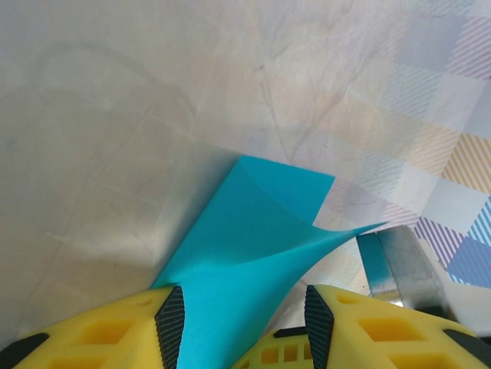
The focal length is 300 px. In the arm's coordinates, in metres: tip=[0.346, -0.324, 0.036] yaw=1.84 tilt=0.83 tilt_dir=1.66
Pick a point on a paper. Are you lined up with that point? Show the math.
Paper: pixel (252, 238)
Where the gripper would land if it went straight down: (210, 274)
Offset right in the image ≈ 0.019 m
Offset up in the image ≈ 0.004 m
Image right, in the arm's axes = (cos(yaw), sin(yaw)) = (cos(1.84), sin(1.84)) = (-0.266, 0.964)
Image up, in the arm's axes = (-sin(yaw), cos(yaw)) = (-0.964, -0.266)
Move = offset right * image right + offset up * image up = 0.019 * (-0.266, 0.964) + 0.004 * (-0.964, -0.266) = (-0.009, 0.017) m
Target = tip + move = (0.346, -0.324) + (-0.009, 0.017) = (0.337, -0.307) m
Length of the move = sqrt((-0.009)^2 + 0.017^2) = 0.019 m
Lined up (within 0.02 m)? 0.019 < 0.02, so yes
